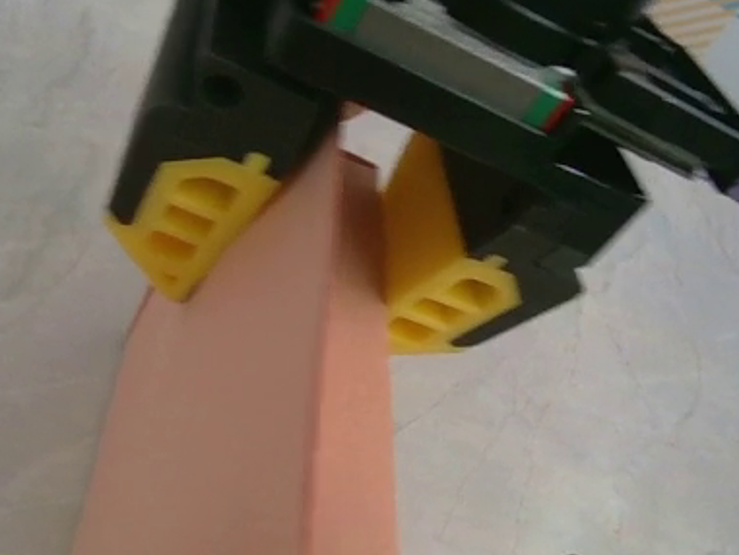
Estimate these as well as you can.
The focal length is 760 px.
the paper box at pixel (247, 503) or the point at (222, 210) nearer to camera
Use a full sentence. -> Between the paper box at pixel (247, 503) and the point at (222, 210), the one more in the foreground is the paper box at pixel (247, 503).
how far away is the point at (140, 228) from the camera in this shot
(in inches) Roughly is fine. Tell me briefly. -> The camera is separated from the point at (140, 228) by 6in.
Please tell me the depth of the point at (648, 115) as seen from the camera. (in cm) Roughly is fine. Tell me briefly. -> The point at (648, 115) appears at a camera distance of 12cm.
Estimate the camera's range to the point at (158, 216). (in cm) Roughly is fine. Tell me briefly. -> The point at (158, 216) is at a depth of 14cm.
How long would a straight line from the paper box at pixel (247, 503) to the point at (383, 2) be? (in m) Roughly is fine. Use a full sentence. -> From the paper box at pixel (247, 503) to the point at (383, 2) it is 0.07m.
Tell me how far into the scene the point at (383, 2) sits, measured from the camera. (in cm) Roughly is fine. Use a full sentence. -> The distance between the lens and the point at (383, 2) is 11cm.
